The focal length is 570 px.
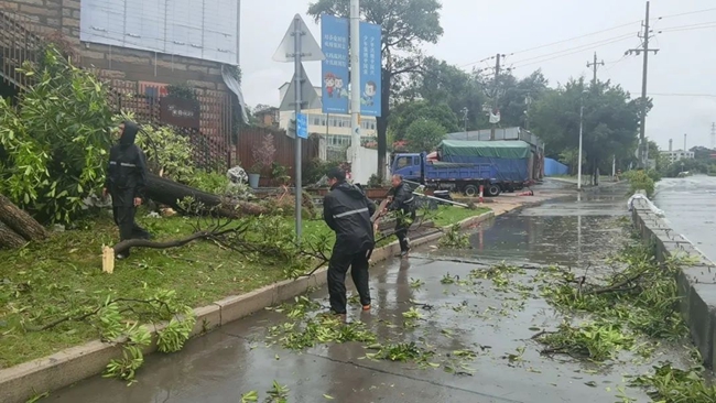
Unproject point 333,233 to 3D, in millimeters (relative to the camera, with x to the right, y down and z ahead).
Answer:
(-422, 553, 9719)

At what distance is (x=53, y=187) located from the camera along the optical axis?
7.88m

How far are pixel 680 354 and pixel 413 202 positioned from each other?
5646 mm

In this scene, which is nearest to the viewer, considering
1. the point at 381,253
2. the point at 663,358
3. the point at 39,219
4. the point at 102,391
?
the point at 102,391

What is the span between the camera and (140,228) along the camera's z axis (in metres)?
7.08

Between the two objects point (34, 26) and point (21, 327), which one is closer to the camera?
point (21, 327)

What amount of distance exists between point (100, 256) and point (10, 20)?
7.93 m

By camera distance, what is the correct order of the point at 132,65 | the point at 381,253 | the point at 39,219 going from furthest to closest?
the point at 132,65, the point at 381,253, the point at 39,219

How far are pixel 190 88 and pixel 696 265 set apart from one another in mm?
15398

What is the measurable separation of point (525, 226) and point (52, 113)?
11417mm

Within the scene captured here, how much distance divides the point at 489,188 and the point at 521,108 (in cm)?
4517

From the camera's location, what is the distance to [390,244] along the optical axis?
10.1 m

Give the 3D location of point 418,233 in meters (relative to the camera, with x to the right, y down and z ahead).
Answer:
(1.27, 0.69, 12.12)

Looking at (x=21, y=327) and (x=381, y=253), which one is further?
(x=381, y=253)

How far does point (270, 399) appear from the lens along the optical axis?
387cm

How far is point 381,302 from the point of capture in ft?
22.0

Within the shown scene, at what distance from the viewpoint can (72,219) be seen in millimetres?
8445

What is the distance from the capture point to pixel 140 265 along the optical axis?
6.29 metres

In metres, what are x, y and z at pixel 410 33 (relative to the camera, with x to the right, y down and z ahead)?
(2.48, -7.97, 27.09)

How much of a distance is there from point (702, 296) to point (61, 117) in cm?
791

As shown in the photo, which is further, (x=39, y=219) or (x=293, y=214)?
(x=293, y=214)

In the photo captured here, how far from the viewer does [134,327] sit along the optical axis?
459 cm

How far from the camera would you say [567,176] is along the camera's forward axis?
213 ft
